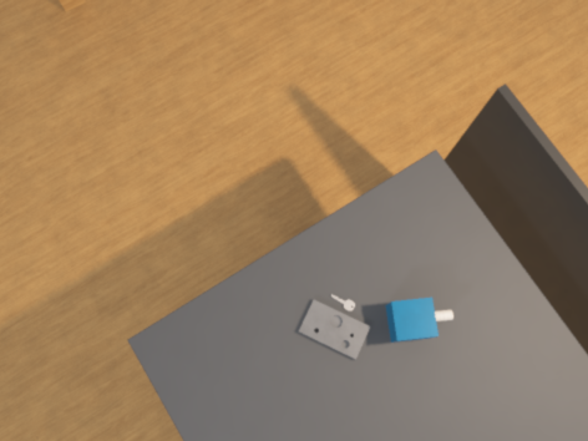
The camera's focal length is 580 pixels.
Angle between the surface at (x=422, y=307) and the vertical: 90 degrees
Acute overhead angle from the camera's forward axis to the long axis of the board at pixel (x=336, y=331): 68 degrees
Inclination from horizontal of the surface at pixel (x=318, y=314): 0 degrees
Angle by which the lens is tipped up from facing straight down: 15 degrees
